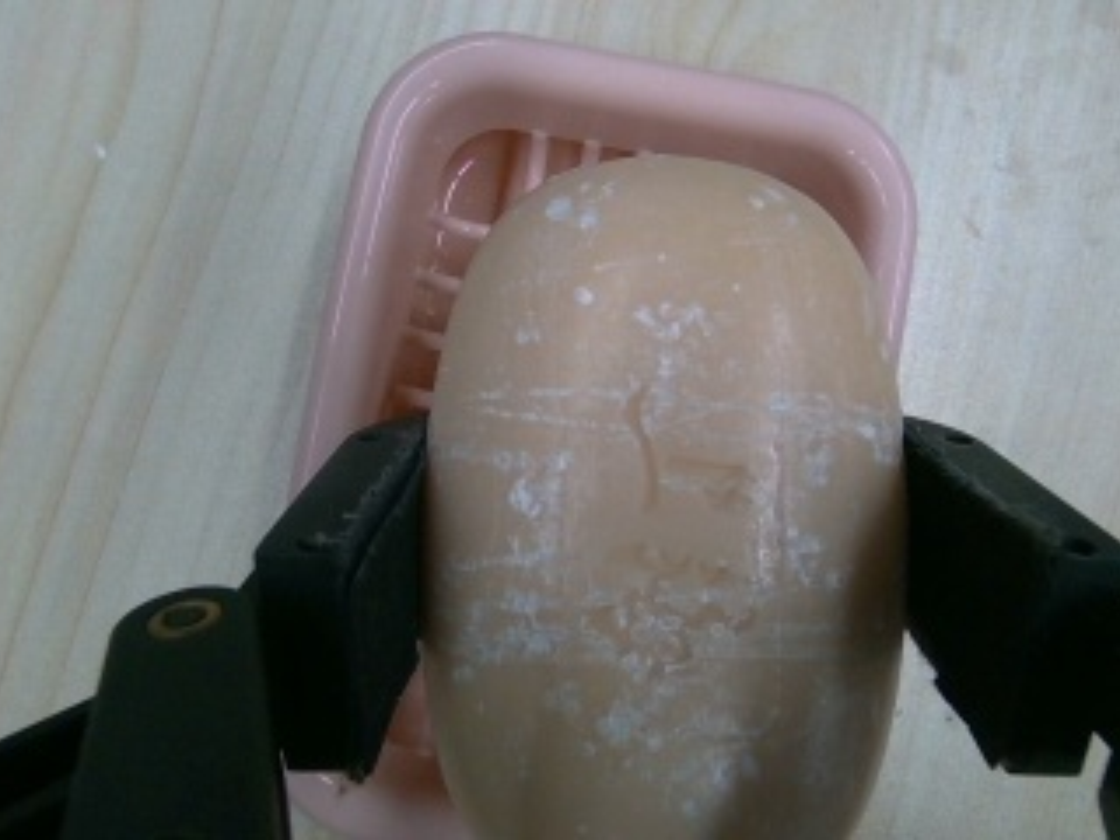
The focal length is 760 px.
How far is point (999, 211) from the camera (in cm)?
14.5
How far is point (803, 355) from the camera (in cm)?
7.7
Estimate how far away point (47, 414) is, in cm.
14.3
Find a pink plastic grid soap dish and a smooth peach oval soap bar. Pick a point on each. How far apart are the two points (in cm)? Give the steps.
Pink plastic grid soap dish: at (509, 110), depth ≈ 12.0 cm
Smooth peach oval soap bar: at (663, 568), depth ≈ 7.3 cm
Difference in the image plane ≈ 6.6 cm
Depth difference = 12.0 − 7.3 = 4.7 cm
Distance = √(difference in the image plane² + depth difference²) = √(6.6² + 4.7²) = 8.1 cm
